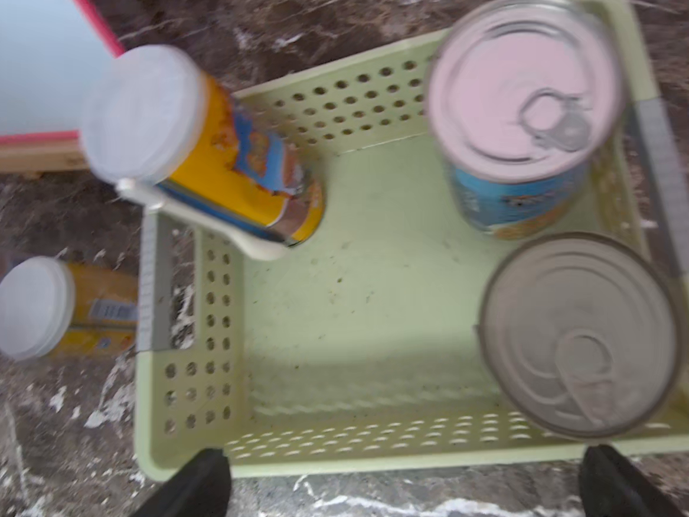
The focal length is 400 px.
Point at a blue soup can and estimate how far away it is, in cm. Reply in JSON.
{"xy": [523, 78], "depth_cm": 18.1}
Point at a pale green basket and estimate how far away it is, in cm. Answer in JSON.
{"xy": [330, 373], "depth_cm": 28.7}
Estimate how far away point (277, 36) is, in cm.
36.5
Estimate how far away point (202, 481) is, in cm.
8.6
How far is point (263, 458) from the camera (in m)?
0.211
